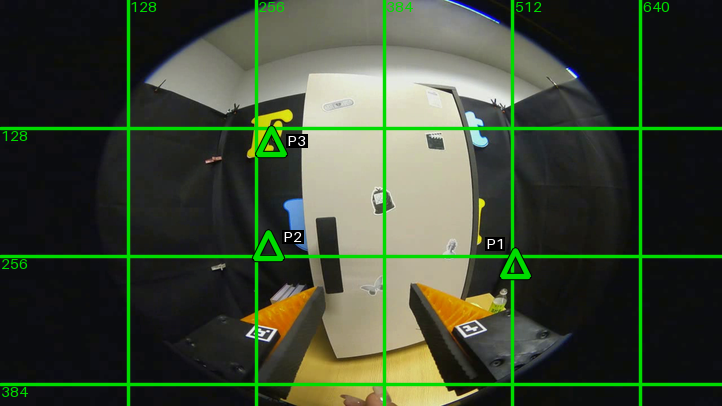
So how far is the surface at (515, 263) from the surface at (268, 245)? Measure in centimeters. 144.0
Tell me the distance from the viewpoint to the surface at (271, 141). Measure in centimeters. 80.5
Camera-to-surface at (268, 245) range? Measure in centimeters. 79.8
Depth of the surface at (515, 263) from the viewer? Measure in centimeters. 84.0
